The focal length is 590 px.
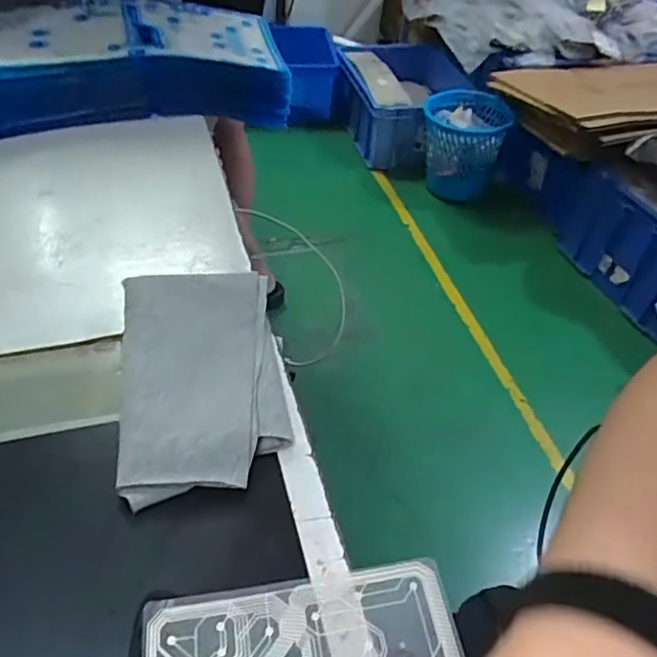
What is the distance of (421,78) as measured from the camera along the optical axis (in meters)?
2.59

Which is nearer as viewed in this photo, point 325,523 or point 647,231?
point 325,523

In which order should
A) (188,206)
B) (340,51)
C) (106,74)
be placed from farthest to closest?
(340,51)
(106,74)
(188,206)

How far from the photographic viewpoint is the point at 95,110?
1.680 ft

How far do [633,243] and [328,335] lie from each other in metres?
0.93

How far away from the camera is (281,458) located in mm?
294

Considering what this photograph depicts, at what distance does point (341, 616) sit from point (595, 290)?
1827 millimetres

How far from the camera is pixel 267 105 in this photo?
575mm

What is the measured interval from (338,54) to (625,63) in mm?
1162

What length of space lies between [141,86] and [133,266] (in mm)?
216

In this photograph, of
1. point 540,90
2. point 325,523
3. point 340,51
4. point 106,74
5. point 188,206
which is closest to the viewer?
point 325,523

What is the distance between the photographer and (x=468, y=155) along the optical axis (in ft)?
7.02

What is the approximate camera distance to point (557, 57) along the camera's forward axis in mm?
2293

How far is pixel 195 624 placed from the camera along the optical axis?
23.5 centimetres

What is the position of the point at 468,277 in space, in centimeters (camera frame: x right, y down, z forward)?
(44.5, -16.3, 188.0)

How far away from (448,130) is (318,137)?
0.58 metres

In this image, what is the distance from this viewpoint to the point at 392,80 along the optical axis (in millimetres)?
2259

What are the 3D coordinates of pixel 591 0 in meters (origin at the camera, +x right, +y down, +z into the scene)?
(1.072, -1.336, 2.407)

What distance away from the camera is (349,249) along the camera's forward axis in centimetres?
182.6

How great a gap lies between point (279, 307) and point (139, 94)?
1.20 m

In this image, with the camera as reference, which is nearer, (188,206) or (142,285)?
(142,285)

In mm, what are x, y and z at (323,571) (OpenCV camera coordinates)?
(-2, 105, 255)

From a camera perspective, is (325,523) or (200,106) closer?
(325,523)
